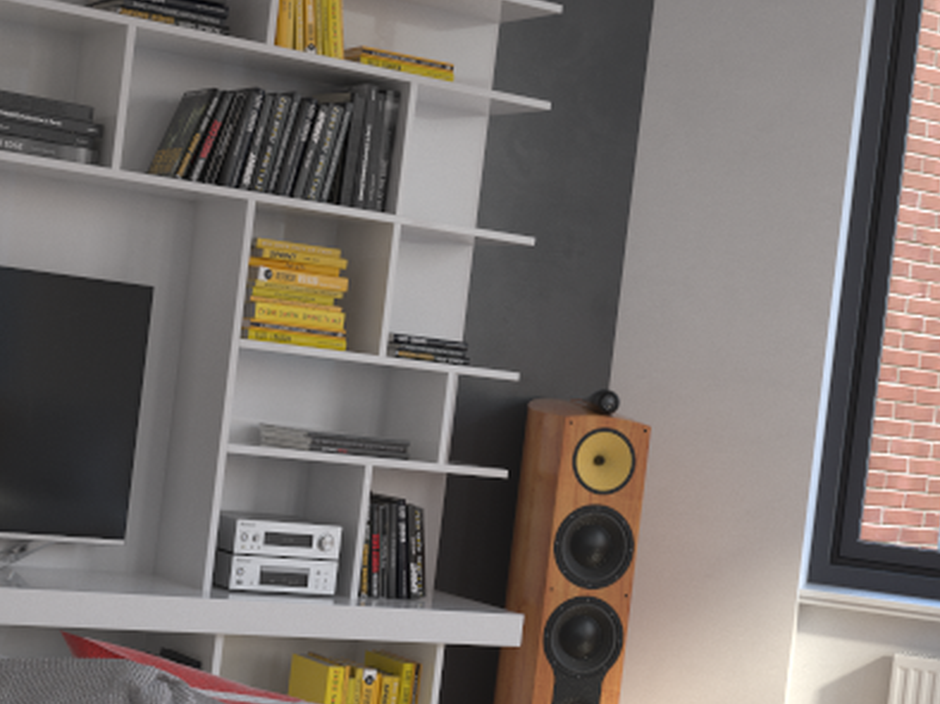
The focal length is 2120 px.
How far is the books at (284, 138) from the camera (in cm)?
517.6
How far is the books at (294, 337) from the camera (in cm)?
524.8
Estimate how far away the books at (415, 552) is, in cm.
541.7
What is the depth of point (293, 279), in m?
5.255
